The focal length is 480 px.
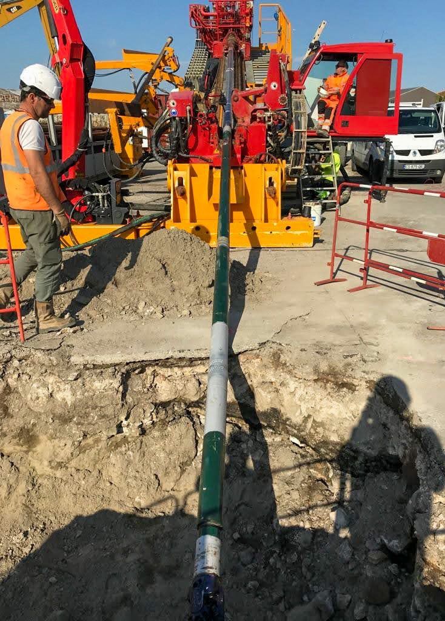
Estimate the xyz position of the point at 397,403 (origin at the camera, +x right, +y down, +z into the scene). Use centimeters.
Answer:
(127, 68, 351)

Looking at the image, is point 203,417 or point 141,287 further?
point 141,287

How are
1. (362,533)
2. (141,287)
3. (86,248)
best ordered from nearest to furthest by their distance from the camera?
(362,533)
(141,287)
(86,248)

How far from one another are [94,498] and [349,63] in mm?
10439

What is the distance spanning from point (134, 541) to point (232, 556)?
75 cm

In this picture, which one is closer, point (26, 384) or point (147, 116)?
point (26, 384)

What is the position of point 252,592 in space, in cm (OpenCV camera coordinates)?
(20, 184, 316)

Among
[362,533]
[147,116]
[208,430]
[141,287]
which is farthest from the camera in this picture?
[147,116]

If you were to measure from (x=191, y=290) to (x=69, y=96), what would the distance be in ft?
10.6

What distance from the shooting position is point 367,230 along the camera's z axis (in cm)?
560

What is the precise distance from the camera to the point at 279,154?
25.3 feet

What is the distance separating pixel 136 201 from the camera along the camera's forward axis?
11445 mm

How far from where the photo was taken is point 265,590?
3.17 metres

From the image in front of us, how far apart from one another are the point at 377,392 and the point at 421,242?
15.7 feet

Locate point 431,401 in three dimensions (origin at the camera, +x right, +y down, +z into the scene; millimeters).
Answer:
(1487, 644, 3424)

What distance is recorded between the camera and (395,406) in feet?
11.6

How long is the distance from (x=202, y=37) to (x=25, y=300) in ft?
42.4

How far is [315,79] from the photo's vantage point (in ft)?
36.7

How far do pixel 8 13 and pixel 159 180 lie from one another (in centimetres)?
833

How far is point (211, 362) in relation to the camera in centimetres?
344

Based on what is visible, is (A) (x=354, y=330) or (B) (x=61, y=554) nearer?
(B) (x=61, y=554)

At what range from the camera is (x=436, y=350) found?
13.6ft

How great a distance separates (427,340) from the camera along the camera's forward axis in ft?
14.2
